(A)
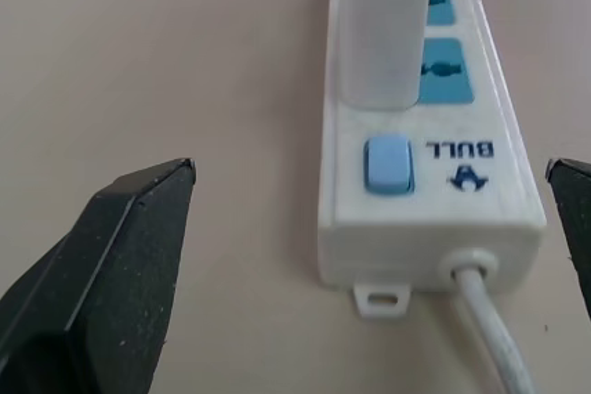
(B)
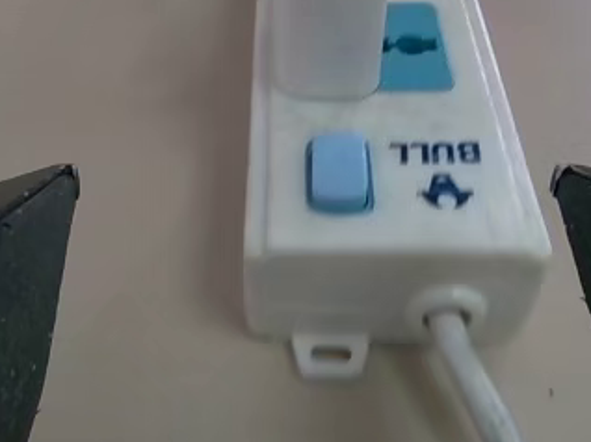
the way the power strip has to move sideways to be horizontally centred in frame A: left.
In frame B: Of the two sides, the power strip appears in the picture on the right.
